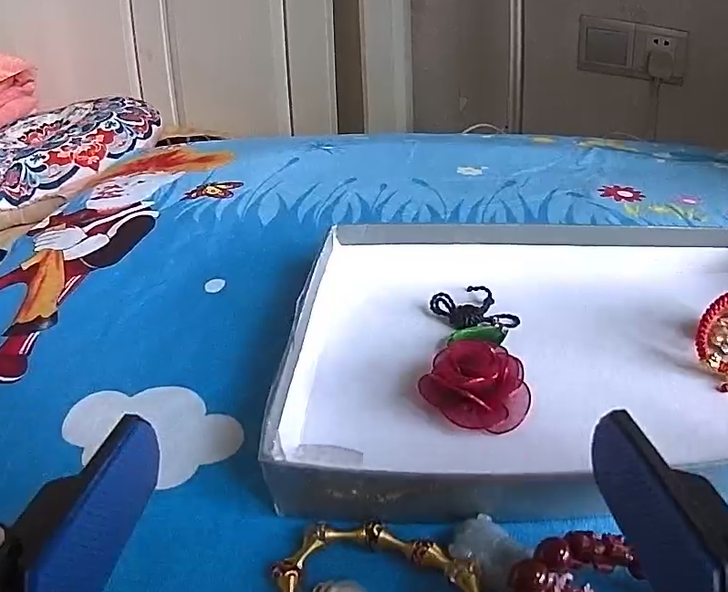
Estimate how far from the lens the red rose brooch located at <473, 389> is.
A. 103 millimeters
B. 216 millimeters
B.

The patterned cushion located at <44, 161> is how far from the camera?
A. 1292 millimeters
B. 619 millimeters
B.

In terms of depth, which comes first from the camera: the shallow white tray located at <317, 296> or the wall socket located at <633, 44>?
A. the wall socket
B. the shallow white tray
B.

